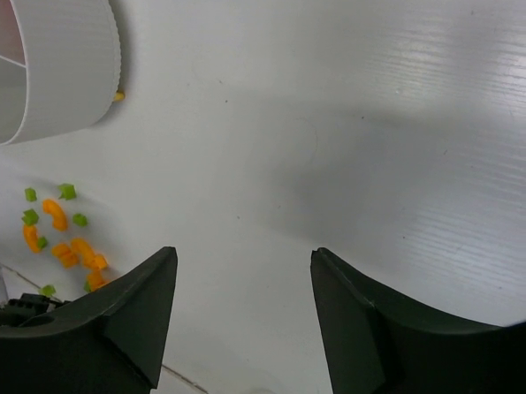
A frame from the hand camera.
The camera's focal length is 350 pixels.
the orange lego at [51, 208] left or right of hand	Left.
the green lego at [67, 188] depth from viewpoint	0.39 metres.
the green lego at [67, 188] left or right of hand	Left.
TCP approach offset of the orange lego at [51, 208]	0.19 metres.
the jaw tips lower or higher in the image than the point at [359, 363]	Higher.
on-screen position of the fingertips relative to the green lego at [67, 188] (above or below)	Below.
